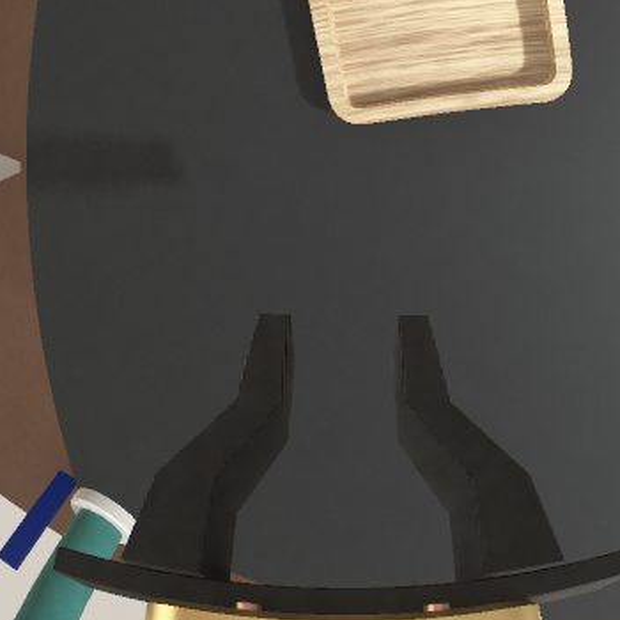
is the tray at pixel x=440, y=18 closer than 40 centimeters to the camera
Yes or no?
yes

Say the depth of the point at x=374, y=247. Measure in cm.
22.2

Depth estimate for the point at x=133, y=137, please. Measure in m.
0.224

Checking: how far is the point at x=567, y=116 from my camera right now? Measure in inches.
6.4

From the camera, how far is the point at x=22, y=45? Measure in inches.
46.8

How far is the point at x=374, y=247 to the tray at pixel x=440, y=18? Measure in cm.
11.2

